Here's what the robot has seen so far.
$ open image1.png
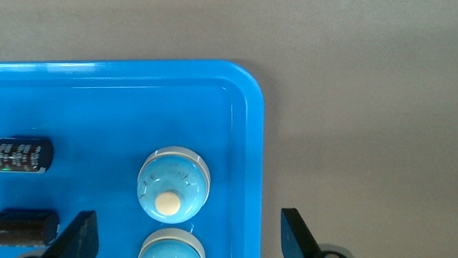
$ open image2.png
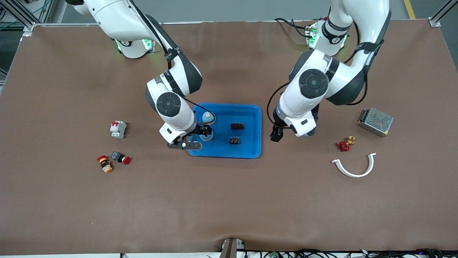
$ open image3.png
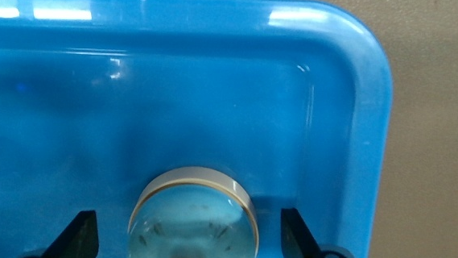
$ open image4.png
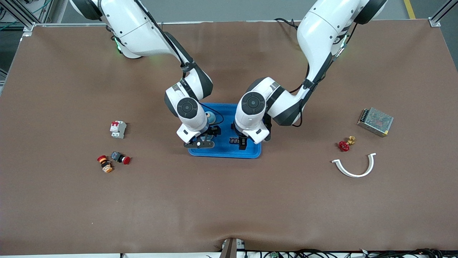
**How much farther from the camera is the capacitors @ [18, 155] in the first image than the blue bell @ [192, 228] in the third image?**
13.1 cm

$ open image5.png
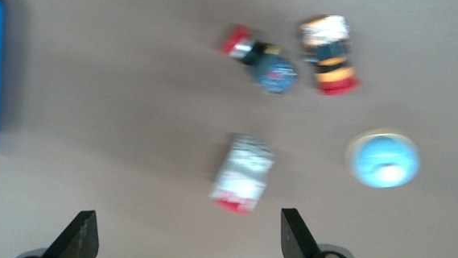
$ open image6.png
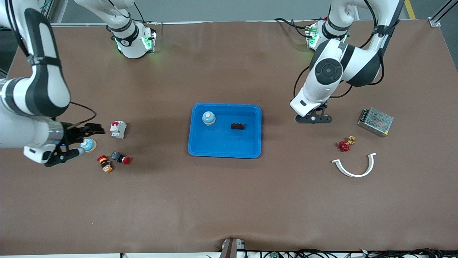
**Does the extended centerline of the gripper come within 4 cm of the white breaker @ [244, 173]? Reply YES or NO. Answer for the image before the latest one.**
NO

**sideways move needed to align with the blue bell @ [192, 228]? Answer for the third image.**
right: 0.4 cm

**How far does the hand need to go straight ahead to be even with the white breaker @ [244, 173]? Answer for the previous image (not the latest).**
about 17.1 cm

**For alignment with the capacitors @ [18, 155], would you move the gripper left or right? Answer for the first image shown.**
left

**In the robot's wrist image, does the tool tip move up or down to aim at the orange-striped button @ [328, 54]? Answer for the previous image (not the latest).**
up

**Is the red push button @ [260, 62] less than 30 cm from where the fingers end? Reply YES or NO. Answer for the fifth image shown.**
YES

